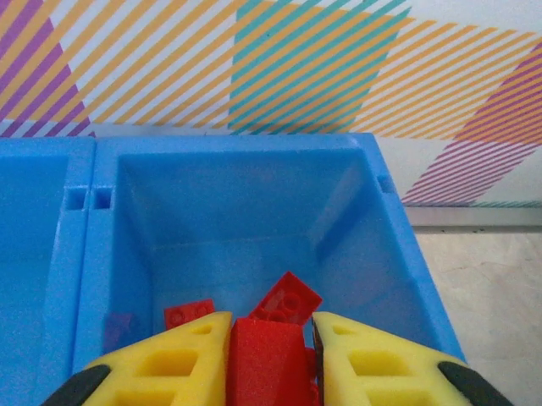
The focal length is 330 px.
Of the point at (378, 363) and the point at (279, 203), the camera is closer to the point at (378, 363).
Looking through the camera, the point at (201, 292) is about 0.238 m away.
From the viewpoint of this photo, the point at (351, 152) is 0.186 m away.
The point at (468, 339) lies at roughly 0.259 m from the camera.
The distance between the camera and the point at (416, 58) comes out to 0.193 m.
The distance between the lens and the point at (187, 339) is 0.074 m.
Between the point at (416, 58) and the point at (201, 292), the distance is 0.205 m.
